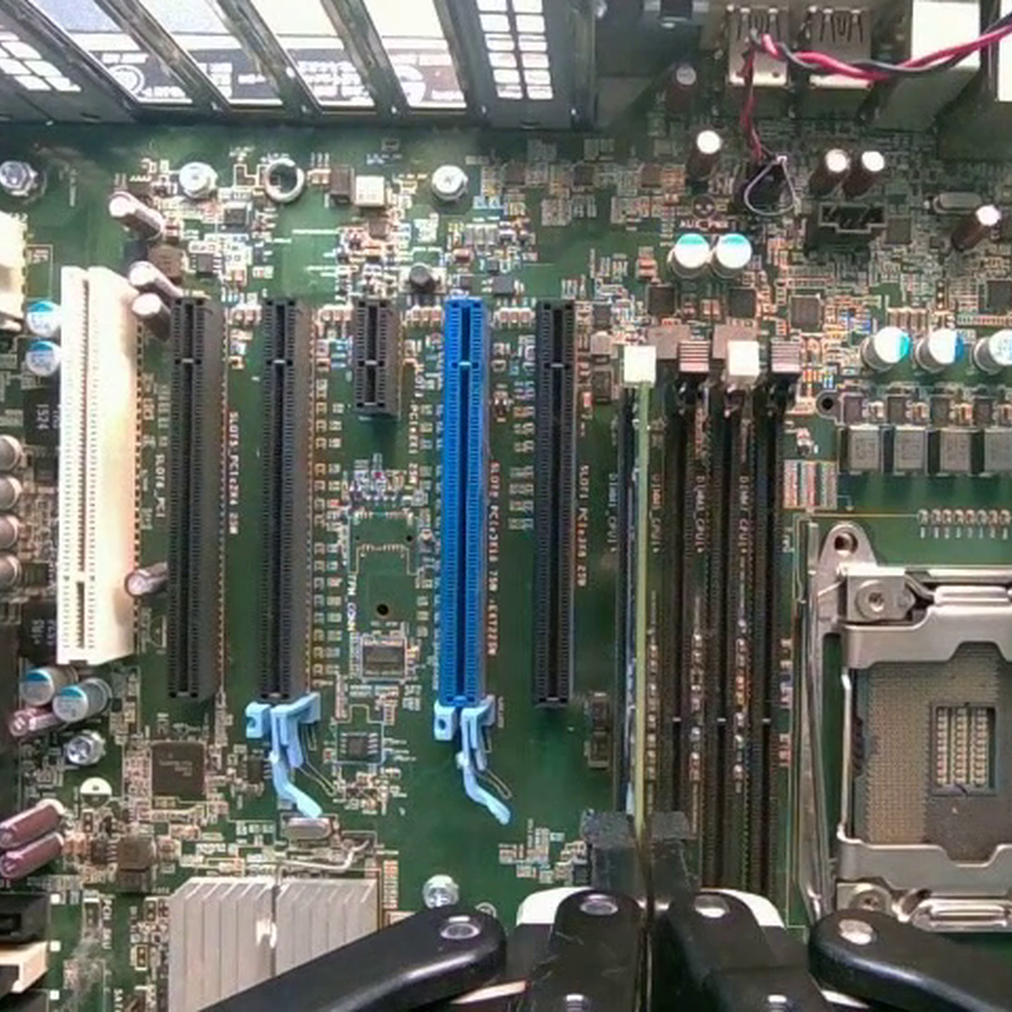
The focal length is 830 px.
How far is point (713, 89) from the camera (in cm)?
18.9
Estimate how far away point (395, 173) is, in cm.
19.4
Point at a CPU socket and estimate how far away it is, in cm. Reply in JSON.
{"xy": [964, 707], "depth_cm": 19.2}
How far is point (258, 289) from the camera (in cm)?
19.3
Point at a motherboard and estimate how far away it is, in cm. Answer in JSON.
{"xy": [477, 494], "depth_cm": 18.6}
